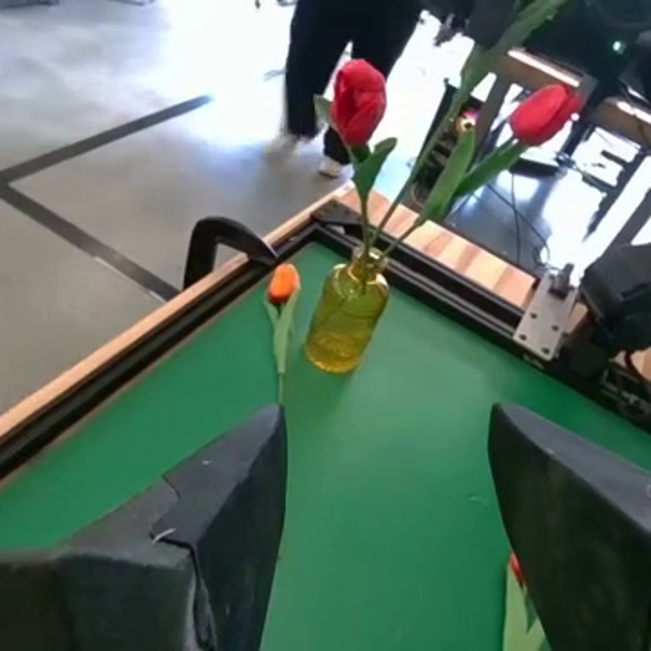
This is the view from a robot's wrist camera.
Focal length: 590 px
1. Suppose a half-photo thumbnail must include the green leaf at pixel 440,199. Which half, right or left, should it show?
right
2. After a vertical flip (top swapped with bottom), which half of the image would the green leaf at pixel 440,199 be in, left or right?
right
